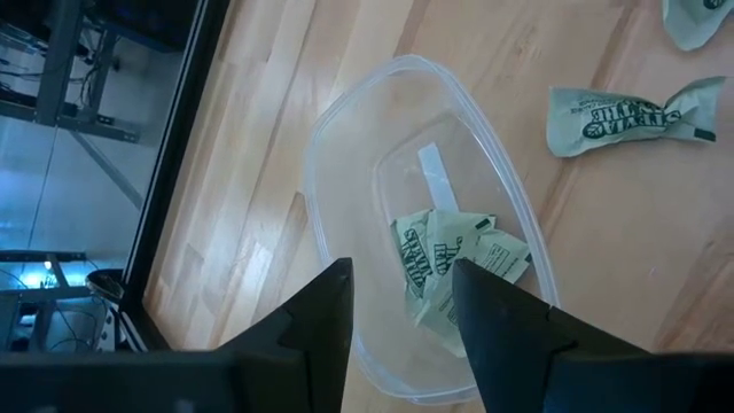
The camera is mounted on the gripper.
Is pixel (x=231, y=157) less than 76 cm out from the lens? yep
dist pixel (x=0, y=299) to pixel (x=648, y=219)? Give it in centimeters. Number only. 325.6
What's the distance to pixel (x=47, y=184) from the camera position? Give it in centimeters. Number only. 360.9
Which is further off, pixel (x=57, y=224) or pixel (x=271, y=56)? pixel (x=57, y=224)
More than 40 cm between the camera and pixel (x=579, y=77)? nope
